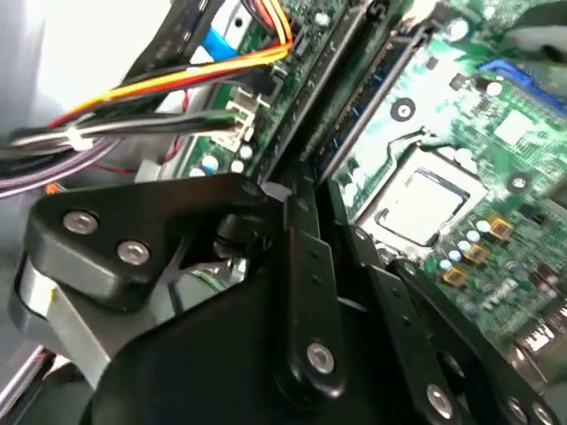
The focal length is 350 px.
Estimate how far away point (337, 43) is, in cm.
13.6
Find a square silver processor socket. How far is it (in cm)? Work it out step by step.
Location: (430, 194)
Edge pixels: (391, 245), (455, 162)
Size in the image = √((455 - 391)² + (245 - 162)²) = 105 px
Physical size ≈ 5.4 cm
Depth = focal length · physical size / size in the image = 350 · 5.4 / 105 = 18.0 cm
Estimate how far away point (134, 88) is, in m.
0.112
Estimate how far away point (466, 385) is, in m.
0.090
